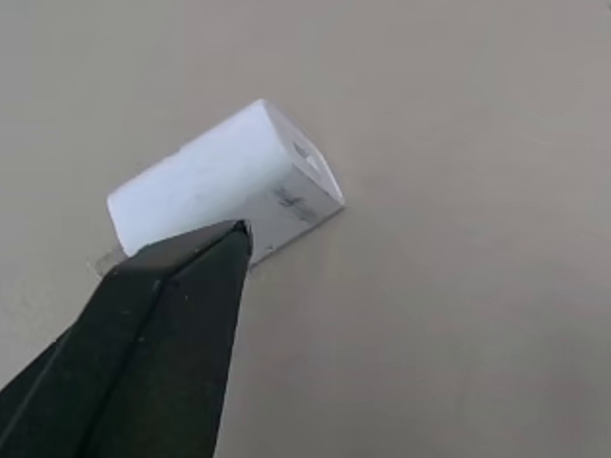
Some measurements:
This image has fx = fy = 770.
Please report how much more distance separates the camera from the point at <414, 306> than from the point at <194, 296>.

9.6 cm, approximately.

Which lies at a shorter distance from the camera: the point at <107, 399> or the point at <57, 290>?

The point at <107, 399>, by the look of it.

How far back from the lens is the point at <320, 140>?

Estimated at 21.1 cm.

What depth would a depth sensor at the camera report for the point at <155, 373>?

The point at <155, 373> sits about 7.4 cm away.

